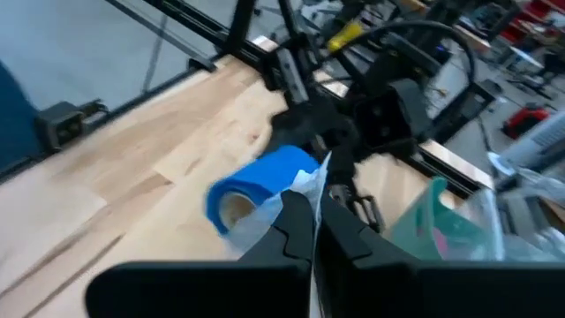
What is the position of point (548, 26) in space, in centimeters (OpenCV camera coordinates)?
(365.9, -176.5, 388.1)

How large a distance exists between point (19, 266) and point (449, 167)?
803 mm

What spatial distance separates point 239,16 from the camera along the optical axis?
64.2 cm

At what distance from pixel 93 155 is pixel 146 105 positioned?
0.135m

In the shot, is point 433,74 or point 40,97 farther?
point 40,97

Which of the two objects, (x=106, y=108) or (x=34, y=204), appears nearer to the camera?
(x=34, y=204)

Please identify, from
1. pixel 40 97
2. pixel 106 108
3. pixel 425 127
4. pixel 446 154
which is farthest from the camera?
pixel 40 97

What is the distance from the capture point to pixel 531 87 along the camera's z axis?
407.3 cm

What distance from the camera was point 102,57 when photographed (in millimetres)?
1622

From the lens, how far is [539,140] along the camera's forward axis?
89.05 inches

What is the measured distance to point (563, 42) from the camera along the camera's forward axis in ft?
12.596

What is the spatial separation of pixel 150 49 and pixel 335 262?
6.885 feet

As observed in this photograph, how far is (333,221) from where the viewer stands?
0.078 metres

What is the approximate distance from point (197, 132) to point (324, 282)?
1.448 ft

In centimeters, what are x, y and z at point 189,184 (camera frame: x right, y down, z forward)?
(-13.3, 4.0, 41.3)

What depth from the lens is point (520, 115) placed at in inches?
119.26

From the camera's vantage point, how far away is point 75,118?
361 mm

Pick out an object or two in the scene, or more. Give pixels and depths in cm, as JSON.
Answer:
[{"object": "blue roll", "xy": [260, 180], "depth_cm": 14.4}]
